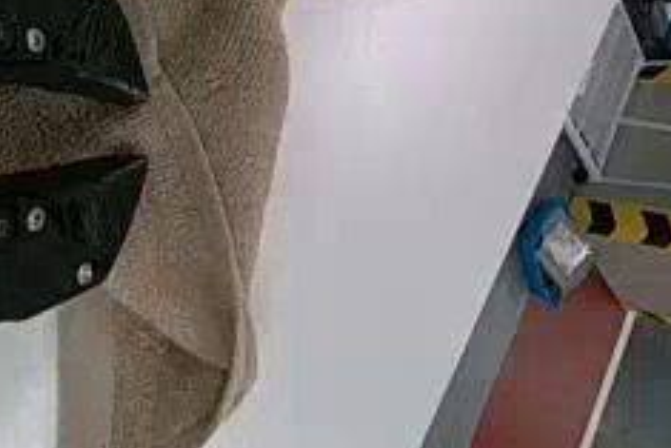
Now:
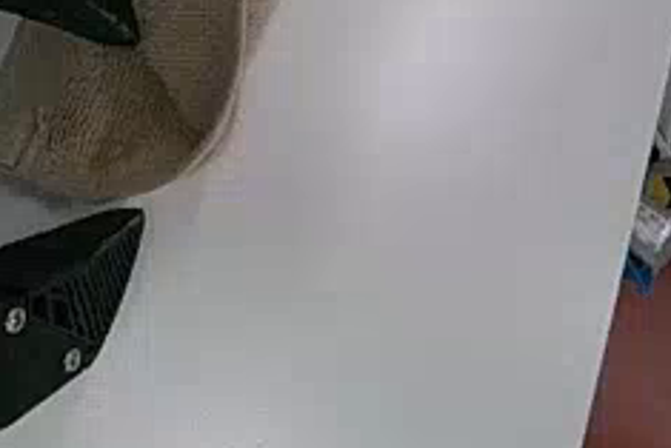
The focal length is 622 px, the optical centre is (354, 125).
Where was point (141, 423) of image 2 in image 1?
out of view
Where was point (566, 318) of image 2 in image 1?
[365, 434]
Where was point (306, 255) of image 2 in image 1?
out of view
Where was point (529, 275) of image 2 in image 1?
[320, 391]
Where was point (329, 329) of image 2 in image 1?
out of view
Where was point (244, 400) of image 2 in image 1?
out of view
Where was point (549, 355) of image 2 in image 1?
out of view
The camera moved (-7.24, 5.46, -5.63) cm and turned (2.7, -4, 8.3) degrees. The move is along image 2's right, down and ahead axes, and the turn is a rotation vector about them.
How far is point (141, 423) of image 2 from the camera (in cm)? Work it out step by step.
Match in image 1: out of view, so can't triangulate
Estimated depth: about 19.6 cm
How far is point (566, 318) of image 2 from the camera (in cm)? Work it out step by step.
Match in image 1: (365, 434)
Lens distortion: small
With the camera's turn undone = (365, 434) rotated by (-2.7, 4, -8.3) degrees = (457, 465)
Shift in y = 465 - 318 = 147 px
Pixels from centre = 465 - 125 = 340 px
Depth = (focal length * move down - pixels from centre * move ahead) / shift = (622 * 5.46 - 340 * (-5.63)) / 147 = (3396.12 - (-1914.2)) / 147 = 5310.32 / 147 = 36.1 cm
